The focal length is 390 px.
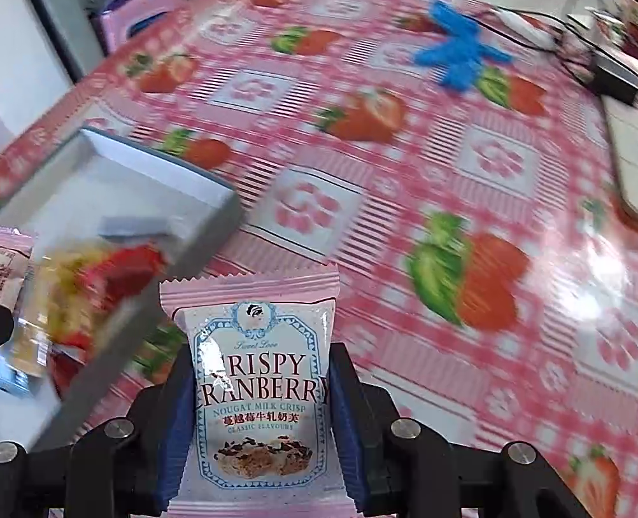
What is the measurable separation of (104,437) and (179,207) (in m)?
0.252

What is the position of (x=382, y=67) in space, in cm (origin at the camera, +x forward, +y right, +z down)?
(38.9, 7.4, -20.6)

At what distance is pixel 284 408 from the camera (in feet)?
0.331

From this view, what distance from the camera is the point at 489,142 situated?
0.320m

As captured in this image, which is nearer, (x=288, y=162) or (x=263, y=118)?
(x=288, y=162)

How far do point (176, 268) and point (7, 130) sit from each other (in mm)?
1392

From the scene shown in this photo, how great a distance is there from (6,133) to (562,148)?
5.206 feet

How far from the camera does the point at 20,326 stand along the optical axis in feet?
0.698

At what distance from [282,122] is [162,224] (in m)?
0.147

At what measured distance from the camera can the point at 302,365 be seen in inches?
4.24

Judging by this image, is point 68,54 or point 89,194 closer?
point 89,194

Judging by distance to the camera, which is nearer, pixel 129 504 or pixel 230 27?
pixel 129 504

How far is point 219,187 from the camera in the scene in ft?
0.895

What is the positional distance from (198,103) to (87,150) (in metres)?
0.128

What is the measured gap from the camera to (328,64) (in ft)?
1.318

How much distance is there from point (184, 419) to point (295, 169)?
0.250 m

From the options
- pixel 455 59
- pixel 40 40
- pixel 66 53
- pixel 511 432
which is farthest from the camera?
pixel 66 53

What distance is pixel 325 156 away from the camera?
318mm

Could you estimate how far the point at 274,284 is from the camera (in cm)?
11.8

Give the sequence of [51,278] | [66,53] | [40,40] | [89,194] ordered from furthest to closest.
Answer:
1. [66,53]
2. [40,40]
3. [89,194]
4. [51,278]

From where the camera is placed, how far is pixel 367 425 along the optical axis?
3.19 inches

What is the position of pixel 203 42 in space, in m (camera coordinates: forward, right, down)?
(0.444, -0.144, -0.287)

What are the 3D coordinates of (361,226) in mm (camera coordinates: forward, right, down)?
(279, 30, -23)
